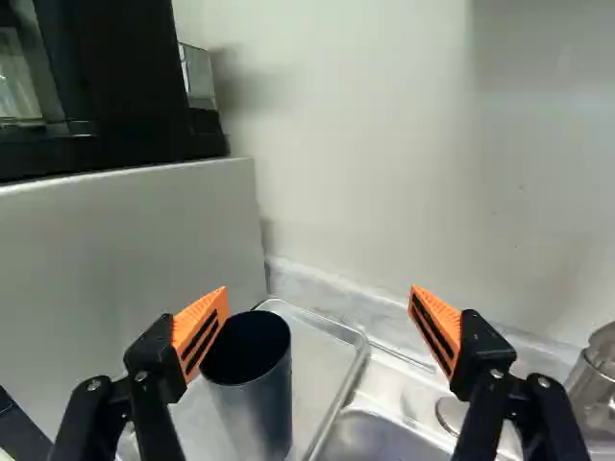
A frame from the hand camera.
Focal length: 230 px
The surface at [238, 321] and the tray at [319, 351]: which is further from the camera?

The tray at [319, 351].

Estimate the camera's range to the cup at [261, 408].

8.3 inches.

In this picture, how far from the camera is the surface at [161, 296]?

12.0 inches.

